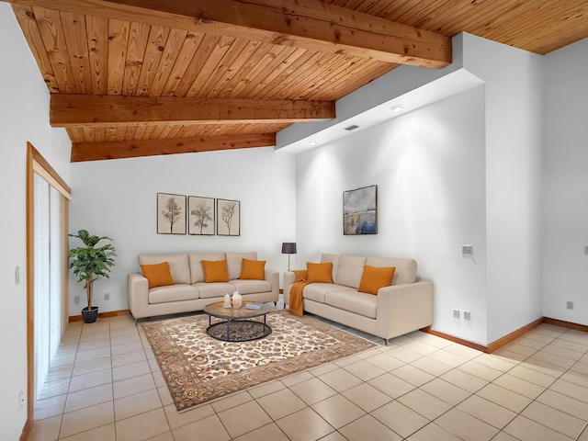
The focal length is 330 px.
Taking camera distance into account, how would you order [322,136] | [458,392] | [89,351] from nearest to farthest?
[458,392]
[89,351]
[322,136]

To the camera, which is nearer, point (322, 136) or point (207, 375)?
point (207, 375)

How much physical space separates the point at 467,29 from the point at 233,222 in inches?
184

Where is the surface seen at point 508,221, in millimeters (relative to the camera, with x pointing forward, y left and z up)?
(3936, -2587, -17)

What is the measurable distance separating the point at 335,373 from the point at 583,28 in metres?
4.75

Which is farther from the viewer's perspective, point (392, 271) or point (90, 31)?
point (392, 271)

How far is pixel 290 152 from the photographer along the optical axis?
695 centimetres

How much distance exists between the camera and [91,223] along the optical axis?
5.08 meters

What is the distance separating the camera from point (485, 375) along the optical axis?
3055 millimetres

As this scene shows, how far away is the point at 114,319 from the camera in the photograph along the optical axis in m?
5.00

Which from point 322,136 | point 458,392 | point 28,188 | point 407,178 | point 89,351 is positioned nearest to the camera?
point 28,188

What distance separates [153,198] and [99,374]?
3.15 metres

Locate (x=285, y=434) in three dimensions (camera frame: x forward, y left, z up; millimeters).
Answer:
(2189, 59, -1433)

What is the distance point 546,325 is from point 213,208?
5.47 meters

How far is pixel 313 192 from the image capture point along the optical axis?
6523mm

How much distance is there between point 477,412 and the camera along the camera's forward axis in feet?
7.97

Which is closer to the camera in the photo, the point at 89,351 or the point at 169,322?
the point at 89,351

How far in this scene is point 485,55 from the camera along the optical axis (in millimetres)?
3580

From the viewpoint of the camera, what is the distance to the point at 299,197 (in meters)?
6.93

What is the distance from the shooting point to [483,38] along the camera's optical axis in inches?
140

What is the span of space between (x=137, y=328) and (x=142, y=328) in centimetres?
11

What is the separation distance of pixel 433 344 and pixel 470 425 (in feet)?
5.32

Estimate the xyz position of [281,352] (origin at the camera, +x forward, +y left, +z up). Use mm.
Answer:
(3539, 135, -1430)
